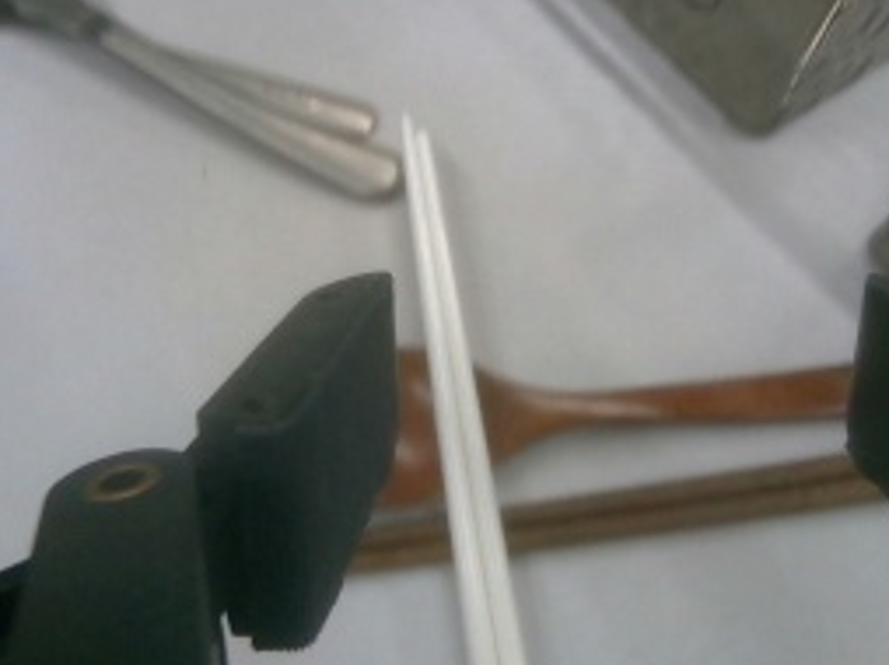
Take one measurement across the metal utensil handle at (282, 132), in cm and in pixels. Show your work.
True size ≈ 10.6 cm
Opposite edges: (107, 50), (398, 187)
Apparent size = √((398 − 107)² + (187 − 50)²) = 322 px
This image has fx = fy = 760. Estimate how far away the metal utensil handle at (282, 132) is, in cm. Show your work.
Distance from the camera = focal length × true size / apparent size = 760 × 10.6 / 322 = 25.0 cm
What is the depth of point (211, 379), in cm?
20.4
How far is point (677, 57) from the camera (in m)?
0.272
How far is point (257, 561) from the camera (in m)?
0.068
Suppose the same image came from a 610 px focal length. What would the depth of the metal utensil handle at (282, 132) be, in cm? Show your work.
Distance from the camera = focal length × true size / apparent size = 610 × 10.6 / 322 = 20.1 cm
